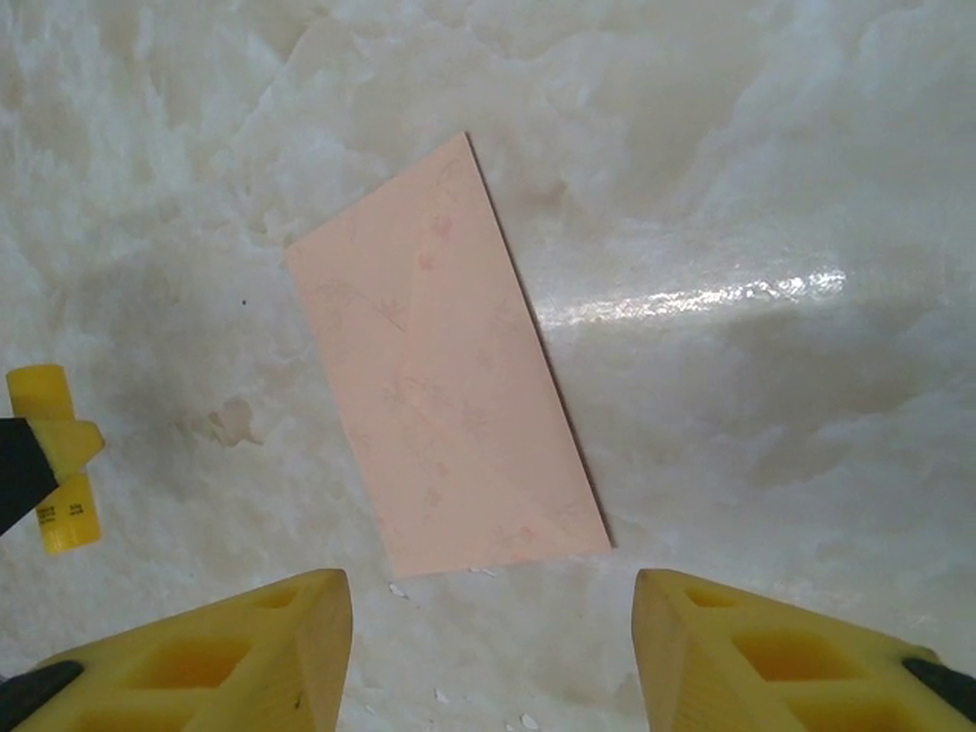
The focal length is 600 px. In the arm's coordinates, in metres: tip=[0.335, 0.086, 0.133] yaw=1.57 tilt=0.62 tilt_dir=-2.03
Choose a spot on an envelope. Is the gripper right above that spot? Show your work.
Envelope: at (455, 426)
Going straight down, the gripper lands at: (693, 420)
Error right in the image ≈ -0.092 m
Error up in the image ≈ -0.015 m
Image right, in the arm's axes = (cos(yaw), sin(yaw)) = (cos(1.57), sin(1.57)) = (0.001, 1.000)
Image up, in the arm's axes = (-sin(yaw), cos(yaw)) = (-1.000, 0.001)
Move = error right × image right + error up × image up = -0.092 × (0.001, 1.000) + (-0.015) × (-1.000, 0.001) = (0.015, -0.092) m
New position = tip + move = (0.335, 0.086) + (0.015, -0.092) = (0.350, -0.006) m
Distance to move = √(0.015² + (-0.092)²) = 0.093 m
Lined up (within 0.02 m)? 0.093 ≥ 0.02, so no
